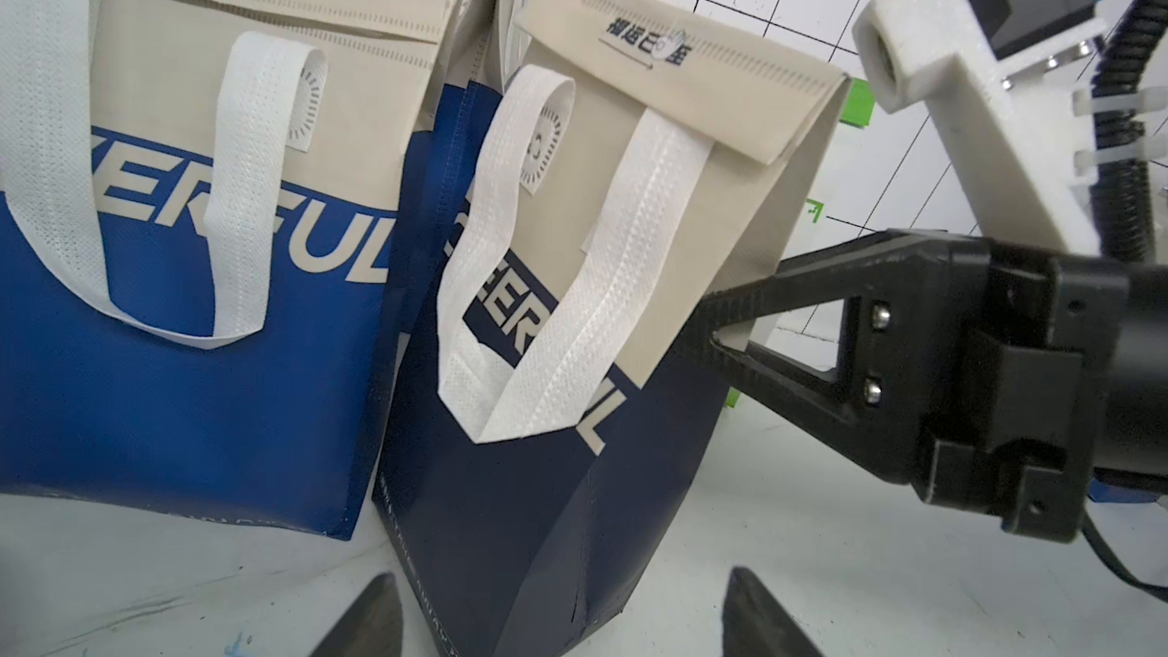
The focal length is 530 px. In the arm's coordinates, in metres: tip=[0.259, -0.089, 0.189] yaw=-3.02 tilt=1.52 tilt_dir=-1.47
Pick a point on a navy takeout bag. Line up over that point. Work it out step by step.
Navy takeout bag: pixel (538, 473)
Going straight down, the gripper lands: below the image
Offset right in the image ≈ 0.015 m
Offset up in the image ≈ 0.074 m
Image right, in the arm's axes = (cos(yaw), sin(yaw)) = (cos(-3.02), sin(-3.02)) = (-0.993, -0.121)
Image up, in the arm's axes = (-sin(yaw), cos(yaw)) = (0.121, -0.993)
Move = offset right × image right + offset up × image up = 0.015 × (-0.993, -0.121) + 0.074 × (0.121, -0.993) = (-0.006, -0.075) m
New position = tip + move = (0.259, -0.089) + (-0.006, -0.075) = (0.253, -0.164) m
Distance to move = √((-0.006)² + (-0.075)²) = 0.075 m
Already lined up (within 0.02 m)? 0.075 ≥ 0.02, so no
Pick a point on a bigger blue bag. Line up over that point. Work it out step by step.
Bigger blue bag: pixel (90, 350)
Going straight down, the gripper lands: below the image
Offset right in the image ≈ -0.150 m
Offset up in the image ≈ 0.099 m
Image right, in the arm's axes = (cos(yaw), sin(yaw)) = (cos(-3.02), sin(-3.02)) = (-0.993, -0.121)
Image up, in the arm's axes = (-sin(yaw), cos(yaw)) = (0.121, -0.993)
Move = offset right × image right + offset up × image up = -0.150 × (-0.993, -0.121) + 0.099 × (0.121, -0.993) = (0.161, -0.080) m
New position = tip + move = (0.259, -0.089) + (0.161, -0.080) = (0.420, -0.169) m
Distance to move = √(0.161² + (-0.080)²) = 0.180 m
Already lined up (within 0.02 m)? 0.180 ≥ 0.02, so no
